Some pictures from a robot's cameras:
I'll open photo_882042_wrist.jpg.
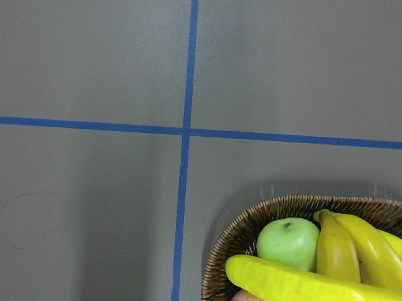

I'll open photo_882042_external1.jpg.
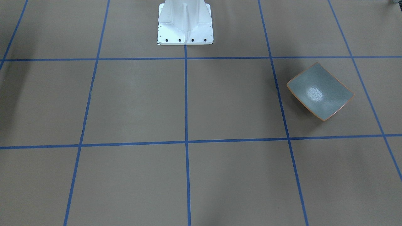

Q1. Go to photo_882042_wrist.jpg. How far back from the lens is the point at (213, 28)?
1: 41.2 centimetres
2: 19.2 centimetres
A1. 1: 41.2 centimetres

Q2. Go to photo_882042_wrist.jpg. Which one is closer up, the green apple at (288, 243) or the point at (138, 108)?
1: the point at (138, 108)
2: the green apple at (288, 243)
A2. 2: the green apple at (288, 243)

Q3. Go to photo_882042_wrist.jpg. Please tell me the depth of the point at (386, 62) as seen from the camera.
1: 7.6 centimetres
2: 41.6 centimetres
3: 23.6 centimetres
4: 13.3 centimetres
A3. 2: 41.6 centimetres

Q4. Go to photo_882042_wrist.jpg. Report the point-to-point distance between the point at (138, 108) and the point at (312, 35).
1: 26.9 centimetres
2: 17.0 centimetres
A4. 1: 26.9 centimetres

